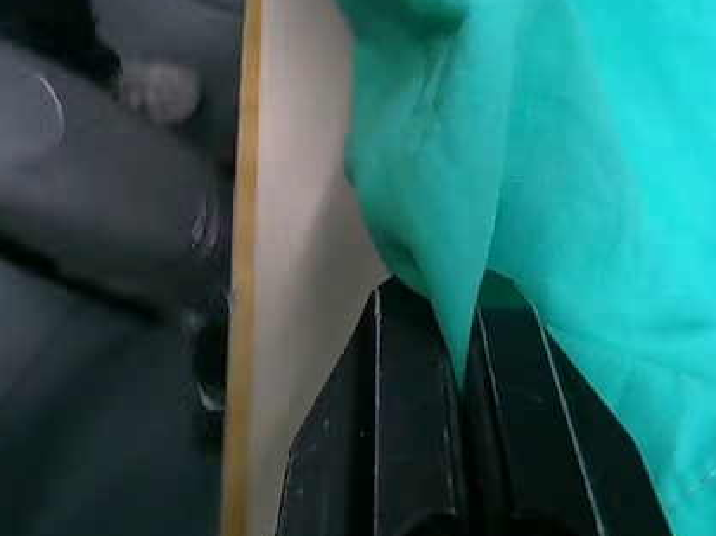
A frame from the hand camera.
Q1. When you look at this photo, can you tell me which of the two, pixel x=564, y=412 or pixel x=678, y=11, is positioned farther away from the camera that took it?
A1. Pixel x=678, y=11 lies farther out.

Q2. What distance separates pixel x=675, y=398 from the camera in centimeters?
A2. Maybe 8.7 centimetres.

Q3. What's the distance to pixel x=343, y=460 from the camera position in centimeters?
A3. Approximately 6.3 centimetres.

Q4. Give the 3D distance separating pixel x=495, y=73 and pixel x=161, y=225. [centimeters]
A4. That's roughly 33.5 centimetres.

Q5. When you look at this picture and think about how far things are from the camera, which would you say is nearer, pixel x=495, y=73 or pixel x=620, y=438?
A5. The closer one is pixel x=620, y=438.

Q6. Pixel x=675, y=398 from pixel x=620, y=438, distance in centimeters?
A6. Around 2.8 centimetres.

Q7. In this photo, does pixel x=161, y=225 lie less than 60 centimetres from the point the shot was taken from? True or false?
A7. true

